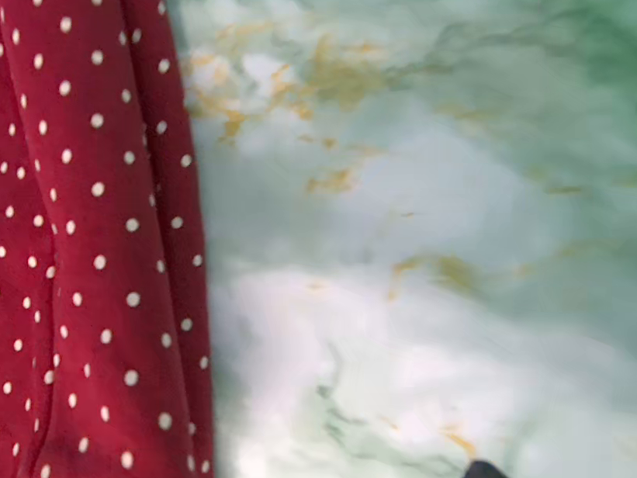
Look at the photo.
**What's the camera's distance to pixel (x=521, y=379)?**
158 mm

**Estimate the camera's range to pixel (x=167, y=387).**
148 mm

**Give me the depth of pixel (x=8, y=102).**
163 mm

